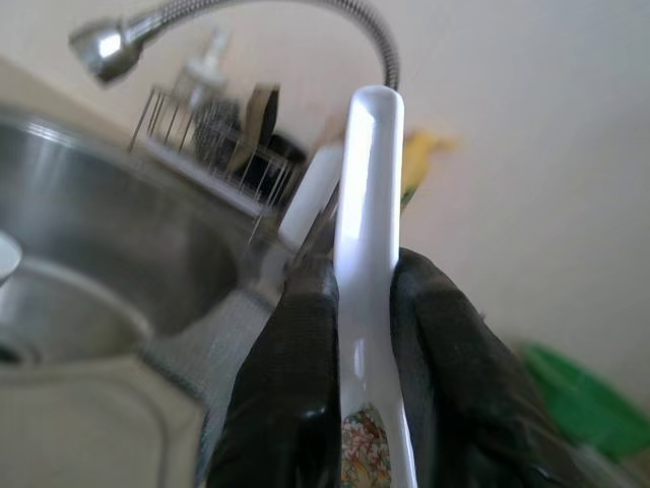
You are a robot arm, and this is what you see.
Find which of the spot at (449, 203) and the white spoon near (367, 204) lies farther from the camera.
spot at (449, 203)
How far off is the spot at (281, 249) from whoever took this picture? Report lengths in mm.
494
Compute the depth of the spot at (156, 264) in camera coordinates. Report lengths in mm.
472
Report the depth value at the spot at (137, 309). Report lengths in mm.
474
